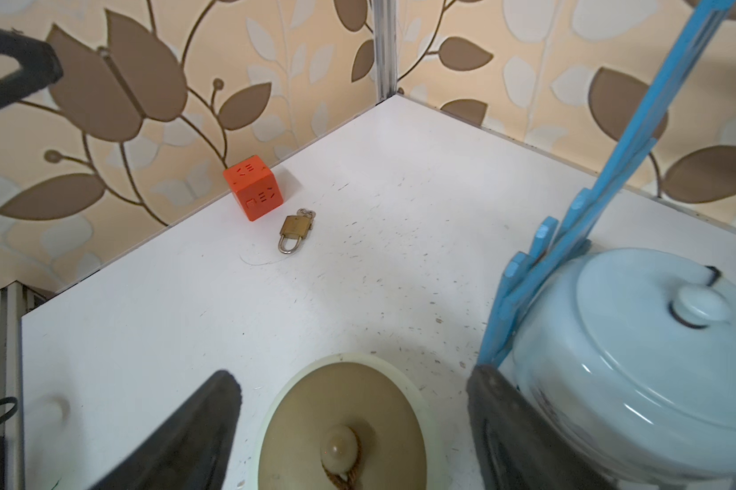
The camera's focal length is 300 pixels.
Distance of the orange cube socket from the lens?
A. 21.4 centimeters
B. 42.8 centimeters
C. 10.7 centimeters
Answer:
B.
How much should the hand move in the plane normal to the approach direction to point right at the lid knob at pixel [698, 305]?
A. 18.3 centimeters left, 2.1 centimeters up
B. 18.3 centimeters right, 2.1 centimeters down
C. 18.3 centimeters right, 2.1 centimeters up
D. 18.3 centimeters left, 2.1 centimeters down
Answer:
B.
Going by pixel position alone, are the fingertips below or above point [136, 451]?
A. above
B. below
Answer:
A.
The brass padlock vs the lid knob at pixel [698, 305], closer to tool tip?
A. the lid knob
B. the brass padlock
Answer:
A.
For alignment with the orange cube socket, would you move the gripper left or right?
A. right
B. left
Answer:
B.
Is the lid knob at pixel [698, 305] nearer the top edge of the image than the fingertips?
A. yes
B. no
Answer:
A.
